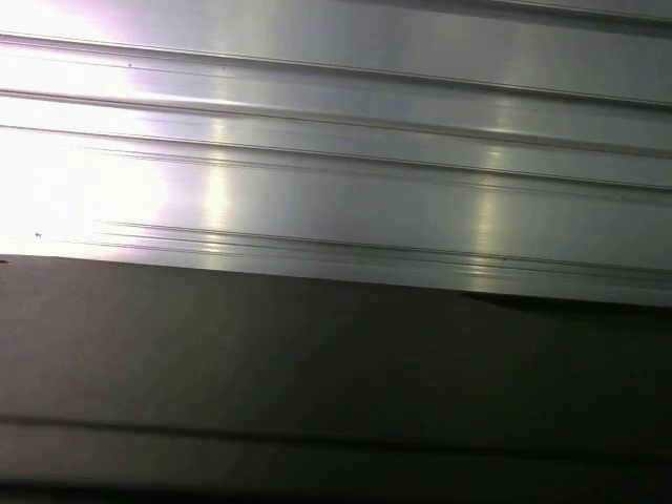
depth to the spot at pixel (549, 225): 8.7 in
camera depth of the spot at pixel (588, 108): 7.7 in
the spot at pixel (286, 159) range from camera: 8.0 in
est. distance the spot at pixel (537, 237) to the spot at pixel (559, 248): 0.6 in
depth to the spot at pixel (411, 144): 7.9 in
